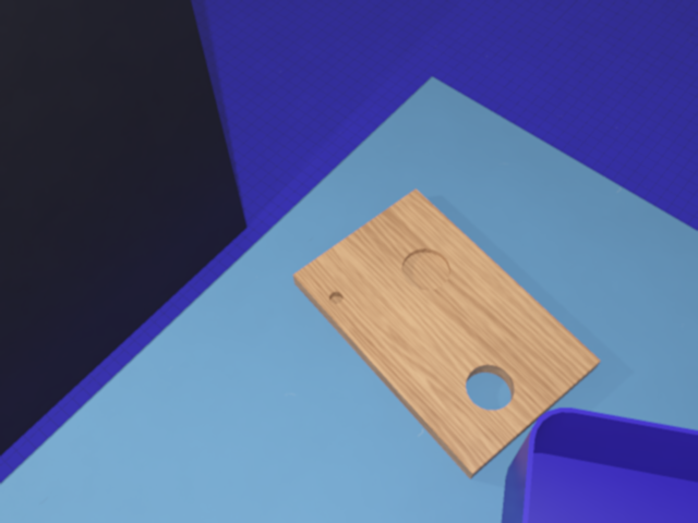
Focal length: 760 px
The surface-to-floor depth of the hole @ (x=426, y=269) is 6 millimetres.
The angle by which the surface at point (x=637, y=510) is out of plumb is 90 deg.
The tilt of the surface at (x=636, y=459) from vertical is 0 deg.
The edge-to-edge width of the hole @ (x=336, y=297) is 10 millimetres.
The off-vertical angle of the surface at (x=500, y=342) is 90 deg.
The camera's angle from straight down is 31 deg.
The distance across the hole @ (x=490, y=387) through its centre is 33 millimetres.
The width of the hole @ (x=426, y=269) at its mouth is 36 millimetres.
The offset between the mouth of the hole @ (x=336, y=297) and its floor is 7 millimetres.
